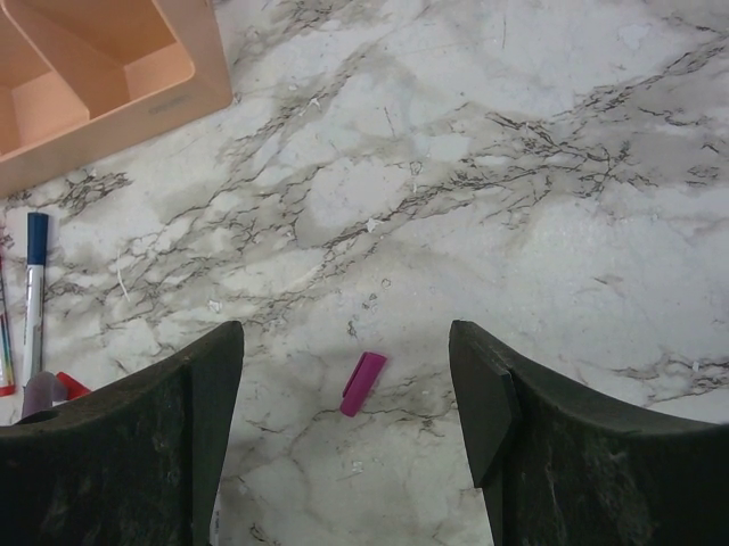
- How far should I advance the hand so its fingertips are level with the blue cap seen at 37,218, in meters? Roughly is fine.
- 0.17 m
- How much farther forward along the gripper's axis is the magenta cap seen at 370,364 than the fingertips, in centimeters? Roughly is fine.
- 5 cm
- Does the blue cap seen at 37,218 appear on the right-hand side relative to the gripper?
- no
